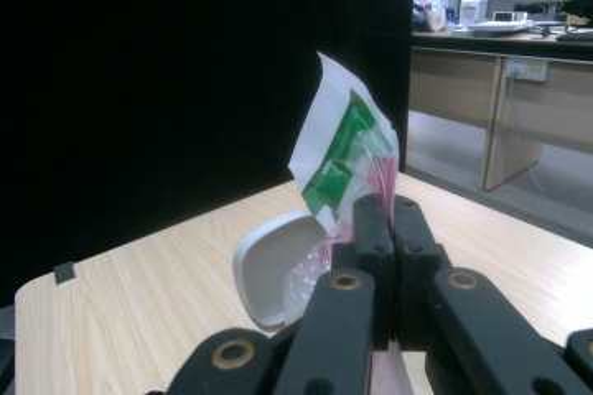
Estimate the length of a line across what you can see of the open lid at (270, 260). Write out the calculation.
Physical size ≈ 7.5 cm
Edges: (247, 314), (294, 210)
Size in the image = sqrt((294 - 247)^2 + (314 - 210)^2) = 114 px
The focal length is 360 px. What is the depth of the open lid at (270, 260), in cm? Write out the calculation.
Distance from the camera = focal length * physical size / size in the image = 360 * 7.5 / 114 = 23.7 cm
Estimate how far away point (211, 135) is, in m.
0.955
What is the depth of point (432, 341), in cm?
7.4
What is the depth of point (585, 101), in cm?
151.2
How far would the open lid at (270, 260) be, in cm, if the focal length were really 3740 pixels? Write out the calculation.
Distance from the camera = focal length * physical size / size in the image = 3740 * 7.5 / 114 = 246.1 cm
